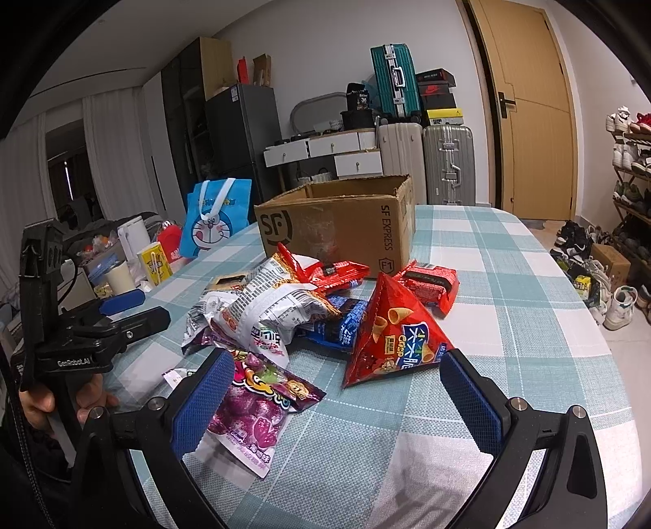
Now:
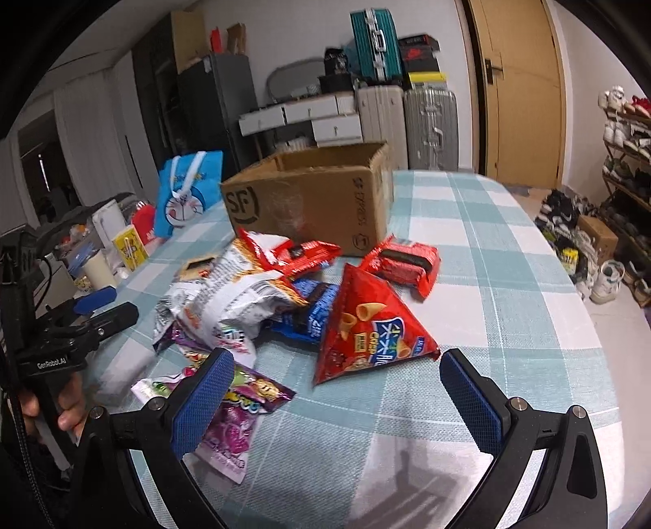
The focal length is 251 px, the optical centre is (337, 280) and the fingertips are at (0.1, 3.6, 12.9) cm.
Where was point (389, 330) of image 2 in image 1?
[415, 334]
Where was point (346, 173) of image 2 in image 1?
[375, 201]
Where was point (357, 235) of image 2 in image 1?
[384, 259]
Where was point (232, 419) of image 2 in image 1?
[263, 413]
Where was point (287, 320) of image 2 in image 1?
[320, 329]
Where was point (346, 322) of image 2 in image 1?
[377, 325]
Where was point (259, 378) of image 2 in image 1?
[291, 379]
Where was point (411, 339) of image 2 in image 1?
[434, 344]
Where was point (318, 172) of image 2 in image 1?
[349, 199]
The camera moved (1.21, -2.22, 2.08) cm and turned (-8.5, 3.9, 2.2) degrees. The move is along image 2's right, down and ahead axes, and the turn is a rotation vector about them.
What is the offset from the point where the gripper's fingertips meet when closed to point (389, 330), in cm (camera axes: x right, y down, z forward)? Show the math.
In image 1: (415, 334)
Lens distortion: small
Without the rotation = (415, 334) rotated by (8.5, -3.9, -2.2) degrees = (397, 293)
Shift in y = 293 − 330 = -37 px
Pixels from centre = 293 − 280 = 13 px
Depth = (focal length × move down − pixels from centre × move ahead) ÷ shift = (251 × (-2.22) − 13 × 2.08) ÷ (-37) = (-557.22 − 27.04) ÷ (-37) = -584.26 ÷ (-37) = 15.8 cm
Right of the camera = (x − centre x) × depth ÷ focal length = (389 − 337) × 15.8 ÷ 251 = 3.3 cm
Down from the camera = (y − centre y) × depth ÷ focal length = (330 − 280) × 15.8 ÷ 251 = 3.1 cm
From the fingertips = (right, down, depth) − fingertips = (3.3, 3.1, 15.8) − (0.1, 3.6, 12.9) = (3.2, -0.5, 2.9) cm
If I closed now, would that point be between the fingertips? no
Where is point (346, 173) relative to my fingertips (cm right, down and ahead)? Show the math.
In image 1: (375, 201)
Lens distortion: too large to triangulate
Depth ≈ 24.4 cm
Right of the camera ≈ 1.0 cm
Down from the camera ≈ -11.1 cm
From the fingertips = (right, down, depth) − fingertips = (1.0, -11.1, 24.4) − (0.1, 3.6, 12.9) = (0.9, -14.7, 11.5) cm
If I closed now, would that point be between the fingertips? no
